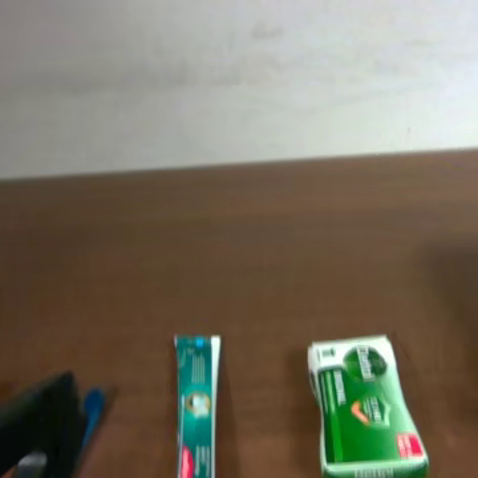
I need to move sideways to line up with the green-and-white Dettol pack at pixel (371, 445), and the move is 41 mm right.
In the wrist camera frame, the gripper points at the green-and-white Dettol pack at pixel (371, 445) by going down.
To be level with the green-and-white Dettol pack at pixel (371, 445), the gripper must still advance 84 mm.
